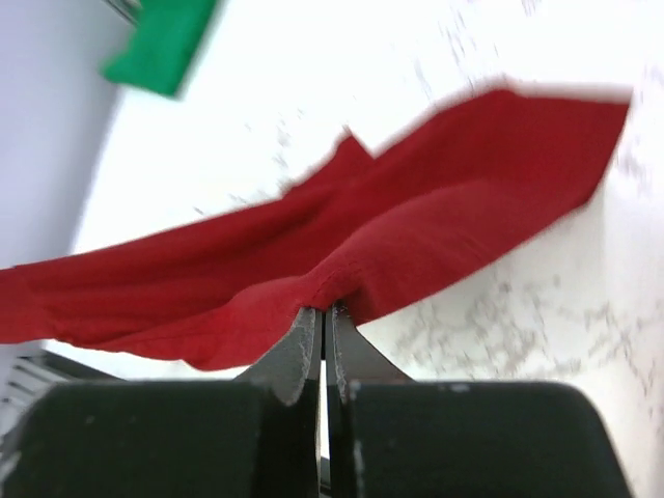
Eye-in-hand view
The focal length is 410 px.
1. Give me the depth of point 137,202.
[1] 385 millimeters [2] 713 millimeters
2
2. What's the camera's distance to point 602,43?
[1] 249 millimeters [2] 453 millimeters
2
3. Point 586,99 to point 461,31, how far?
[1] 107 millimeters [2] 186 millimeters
2
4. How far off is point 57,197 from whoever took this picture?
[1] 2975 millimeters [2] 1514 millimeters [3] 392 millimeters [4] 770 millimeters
4
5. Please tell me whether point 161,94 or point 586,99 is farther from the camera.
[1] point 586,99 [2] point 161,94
2
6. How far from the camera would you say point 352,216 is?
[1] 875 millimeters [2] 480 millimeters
2
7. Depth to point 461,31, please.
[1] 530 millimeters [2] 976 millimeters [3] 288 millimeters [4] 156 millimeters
1
